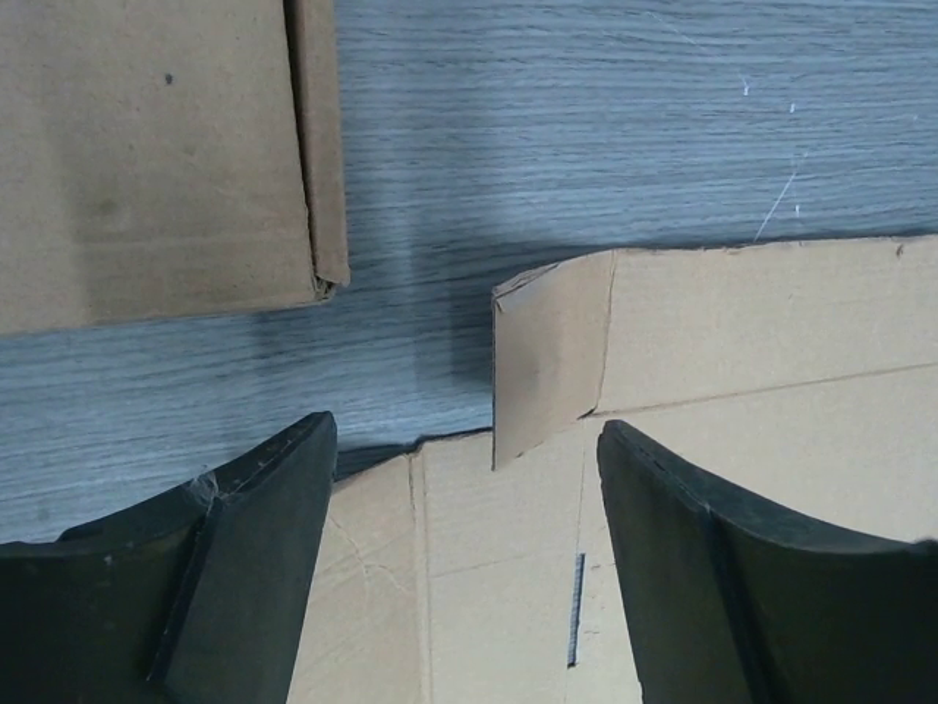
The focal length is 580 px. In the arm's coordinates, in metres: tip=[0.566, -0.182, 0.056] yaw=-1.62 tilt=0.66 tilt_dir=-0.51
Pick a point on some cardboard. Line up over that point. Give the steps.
Cardboard: pixel (154, 197)
Going straight down, the gripper lands at: (426, 377)
Offset right in the picture ≈ -0.061 m
Offset up in the picture ≈ 0.057 m
Picture right, in the arm's axes = (cos(yaw), sin(yaw)) = (cos(-1.62), sin(-1.62)) = (-0.049, -0.999)
Picture up, in the arm's axes = (-sin(yaw), cos(yaw)) = (0.999, -0.049)
Move = offset right · picture right + offset up · picture up = -0.061 · (-0.049, -0.999) + 0.057 · (0.999, -0.049) = (0.060, 0.058) m
Target = tip + move = (0.566, -0.182) + (0.060, 0.058) = (0.626, -0.124) m
Distance to move = √(0.060² + 0.058²) = 0.083 m
Lined up before moving (within 0.02 m)? 0.083 ≥ 0.02, so no
